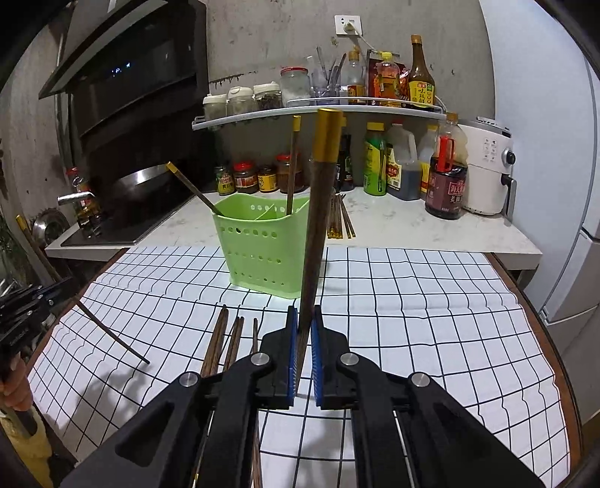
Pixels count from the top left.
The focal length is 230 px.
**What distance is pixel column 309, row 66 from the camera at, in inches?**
19.9 in, roughly.

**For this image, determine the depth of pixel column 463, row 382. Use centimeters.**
Pixel column 463, row 382 sits about 19.3 cm away.

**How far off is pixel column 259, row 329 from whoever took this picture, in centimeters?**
The depth is 29.8 cm.

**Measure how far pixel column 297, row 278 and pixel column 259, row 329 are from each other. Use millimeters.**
About 91 mm apart.

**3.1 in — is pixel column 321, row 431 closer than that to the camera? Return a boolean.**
false

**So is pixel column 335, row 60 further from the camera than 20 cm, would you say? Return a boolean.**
true

